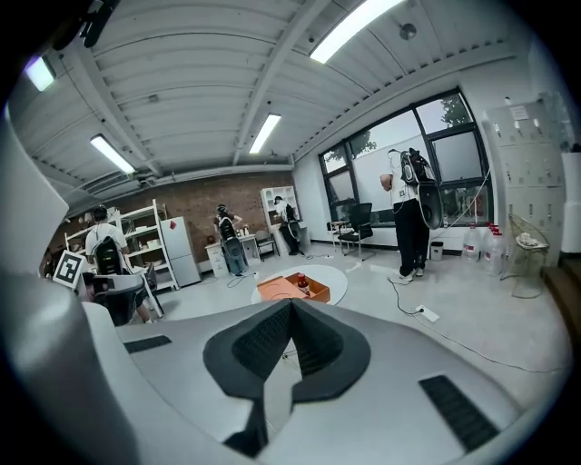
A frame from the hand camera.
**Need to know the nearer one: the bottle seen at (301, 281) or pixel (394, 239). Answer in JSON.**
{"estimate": "bottle seen at (301, 281)"}

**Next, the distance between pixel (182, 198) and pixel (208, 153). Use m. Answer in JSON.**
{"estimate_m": 1.37}

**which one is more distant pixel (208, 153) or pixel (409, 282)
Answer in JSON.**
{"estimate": "pixel (208, 153)"}

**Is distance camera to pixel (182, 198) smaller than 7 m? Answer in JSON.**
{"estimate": true}

